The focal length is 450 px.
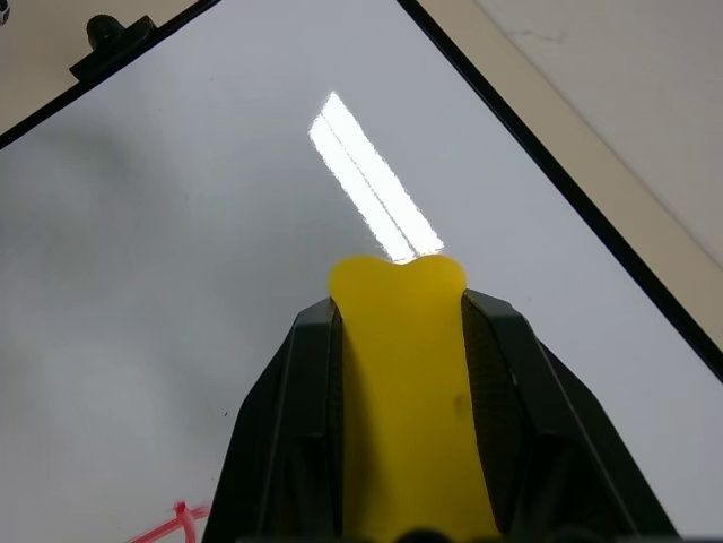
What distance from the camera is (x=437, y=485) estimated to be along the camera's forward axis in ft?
0.267

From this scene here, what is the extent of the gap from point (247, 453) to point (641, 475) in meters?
0.053

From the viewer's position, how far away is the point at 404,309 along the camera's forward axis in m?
0.098

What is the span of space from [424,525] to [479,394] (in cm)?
2.6

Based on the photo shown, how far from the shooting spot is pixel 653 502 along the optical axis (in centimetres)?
5.6

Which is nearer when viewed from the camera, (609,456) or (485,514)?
(609,456)

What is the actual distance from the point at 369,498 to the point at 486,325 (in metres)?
0.041

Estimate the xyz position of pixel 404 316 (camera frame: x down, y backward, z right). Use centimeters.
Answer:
(1.0, -9.6, 1.1)

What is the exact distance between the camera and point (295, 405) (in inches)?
2.55

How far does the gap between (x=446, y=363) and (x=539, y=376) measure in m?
0.022

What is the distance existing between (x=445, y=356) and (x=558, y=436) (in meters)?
0.031

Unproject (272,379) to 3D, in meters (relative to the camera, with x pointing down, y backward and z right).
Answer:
(0.018, -0.073, -0.014)

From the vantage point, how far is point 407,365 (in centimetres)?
8.7

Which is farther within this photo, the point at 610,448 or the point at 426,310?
the point at 426,310

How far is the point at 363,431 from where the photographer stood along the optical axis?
8.7cm

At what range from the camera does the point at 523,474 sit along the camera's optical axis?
6.4 centimetres

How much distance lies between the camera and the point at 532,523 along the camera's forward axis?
0.223 feet

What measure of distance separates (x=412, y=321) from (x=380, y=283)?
0.045 ft

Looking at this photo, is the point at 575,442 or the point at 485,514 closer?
the point at 575,442

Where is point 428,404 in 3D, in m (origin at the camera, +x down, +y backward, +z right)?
(0.025, -0.084, 0.014)

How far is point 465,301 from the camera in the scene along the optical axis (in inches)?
3.93
